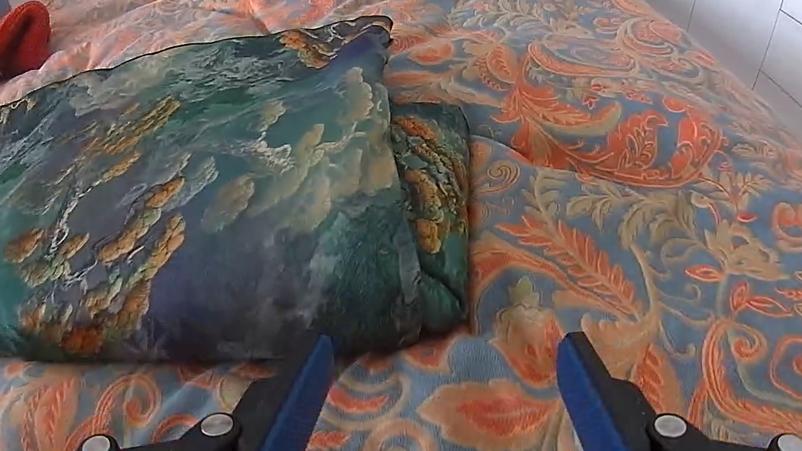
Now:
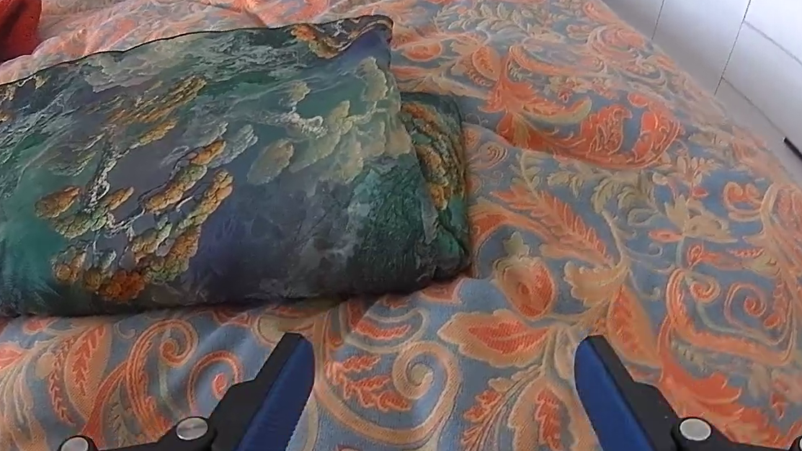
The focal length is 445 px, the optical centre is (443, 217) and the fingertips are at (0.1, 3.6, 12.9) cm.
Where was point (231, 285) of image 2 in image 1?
[187, 347]
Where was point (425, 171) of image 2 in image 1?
[416, 205]
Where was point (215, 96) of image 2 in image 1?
[184, 120]
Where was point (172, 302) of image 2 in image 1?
[134, 358]
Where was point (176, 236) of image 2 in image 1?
[127, 292]
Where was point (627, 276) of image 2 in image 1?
[657, 330]
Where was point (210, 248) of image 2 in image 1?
[160, 306]
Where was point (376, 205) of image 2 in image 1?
[343, 257]
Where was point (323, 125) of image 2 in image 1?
[290, 156]
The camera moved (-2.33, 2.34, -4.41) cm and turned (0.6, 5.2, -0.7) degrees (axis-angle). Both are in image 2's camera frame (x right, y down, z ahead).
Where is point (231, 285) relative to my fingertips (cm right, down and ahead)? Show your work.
Same point in image 1: (187, 347)
Lens distortion: too large to triangulate
Depth by eye ≈ 20.0 cm
Right of the camera ≈ -10.5 cm
Down from the camera ≈ 3.4 cm
Offset = (right, down, depth) − fingertips = (-10.5, 3.4, 20.0) − (0.1, 3.6, 12.9) = (-10.6, -0.2, 7.1) cm
Between the fingers? no
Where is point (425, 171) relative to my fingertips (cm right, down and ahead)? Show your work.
Same point in image 1: (416, 205)
Lens distortion: small
With the camera's turn undone = (416, 205) rotated by (-0.6, -5.2, 0.7) degrees = (375, 209)
Shift in x = 375 − 425 = -50 px
Pixels from centre = 375 − 443 = -68 px
Depth = (focal length × move right − pixels from centre × move ahead) / shift = (445 × (-2.33) − (-68) × (-4.41)) / (-50) = (-1036.85 − 299.88) / (-50) = -1336.73 / (-50) = 26.7 cm
Right of the camera = (x − centre x) × depth / focal length = (425 − 443) × 26.7 / 445 = -1.1 cm
Down from the camera = (y − centre y) × depth / focal length = (171 − 217) × 26.7 / 445 = -2.8 cm
Offset = (right, down, depth) − fingertips = (-1.1, -2.8, 26.7) − (0.1, 3.6, 12.9) = (-1.2, -6.4, 13.8) cm
Between the fingers? no
